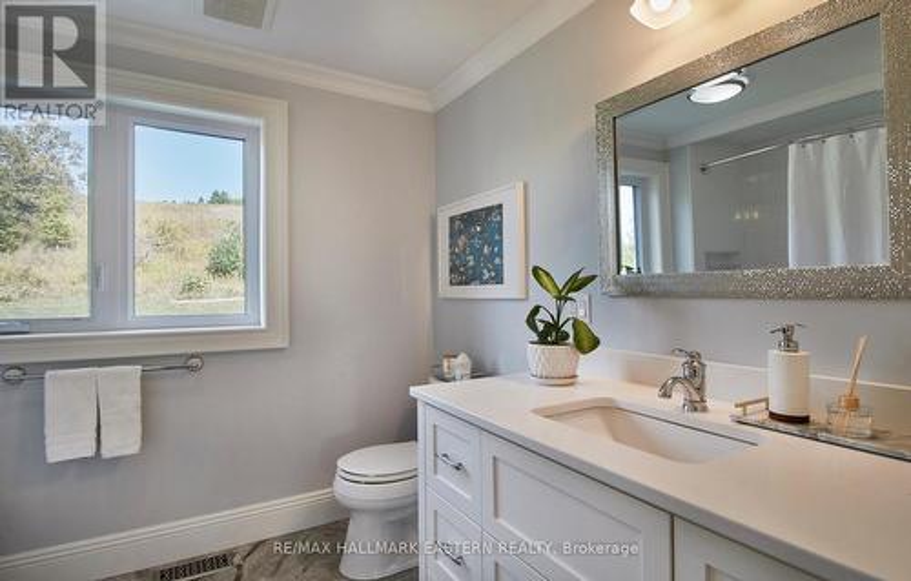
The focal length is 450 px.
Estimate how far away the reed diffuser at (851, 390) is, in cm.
87.8
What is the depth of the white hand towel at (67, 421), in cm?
165.1
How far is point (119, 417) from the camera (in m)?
1.725
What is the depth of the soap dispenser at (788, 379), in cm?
93.7
